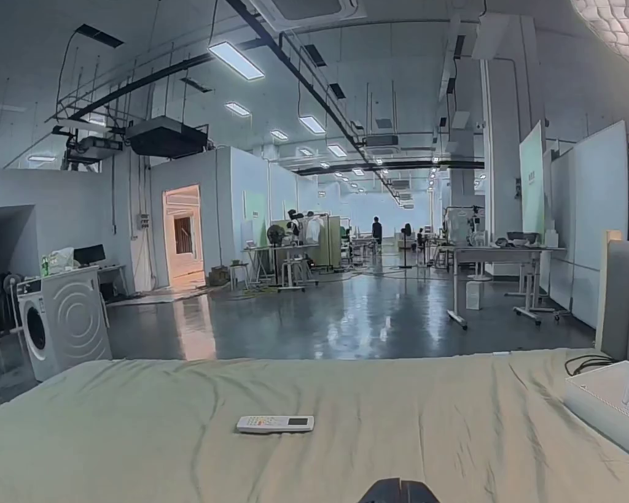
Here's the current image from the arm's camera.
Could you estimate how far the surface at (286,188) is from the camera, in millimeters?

7930 millimeters

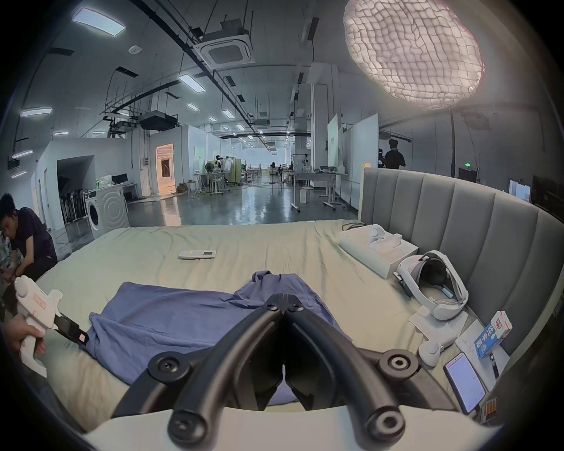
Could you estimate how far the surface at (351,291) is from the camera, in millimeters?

439 millimeters

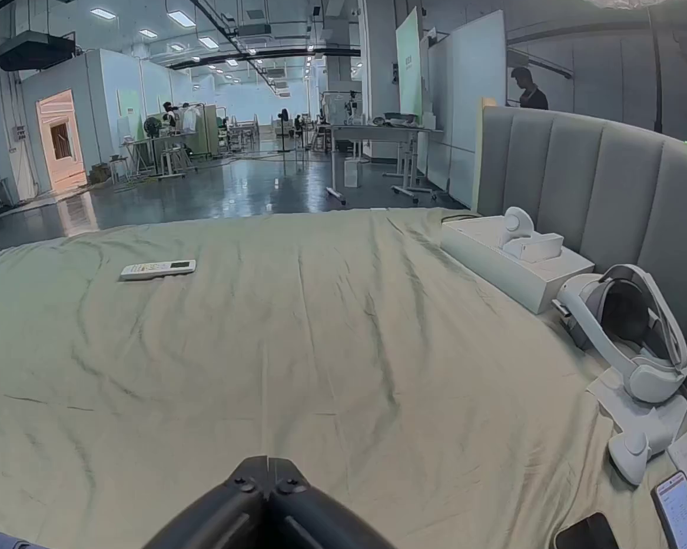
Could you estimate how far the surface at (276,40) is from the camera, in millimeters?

6122 millimeters

